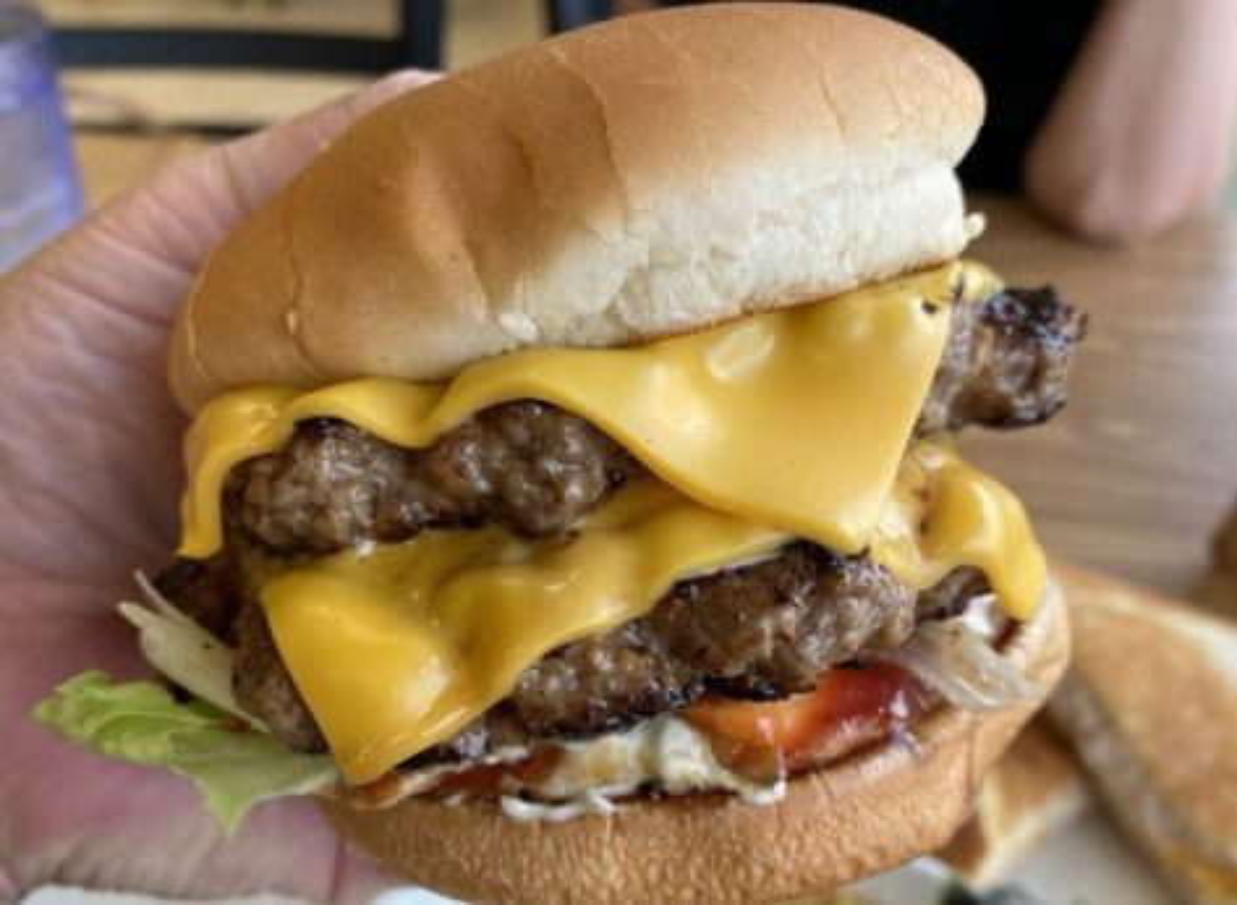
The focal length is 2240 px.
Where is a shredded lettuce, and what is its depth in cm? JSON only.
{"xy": [184, 744], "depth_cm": 29.2}
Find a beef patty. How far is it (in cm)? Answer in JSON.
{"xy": [584, 461], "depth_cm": 27.7}
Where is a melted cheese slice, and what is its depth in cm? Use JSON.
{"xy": [668, 406], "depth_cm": 27.3}
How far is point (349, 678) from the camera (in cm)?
27.6
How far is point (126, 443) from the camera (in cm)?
35.7
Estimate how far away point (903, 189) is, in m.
0.281
